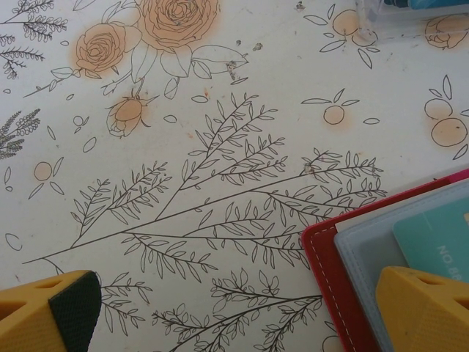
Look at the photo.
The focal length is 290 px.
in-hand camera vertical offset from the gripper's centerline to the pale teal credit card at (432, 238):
0.5 inches up
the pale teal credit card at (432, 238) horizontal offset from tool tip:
2.5 inches to the right
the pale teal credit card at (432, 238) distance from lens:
3.7 inches
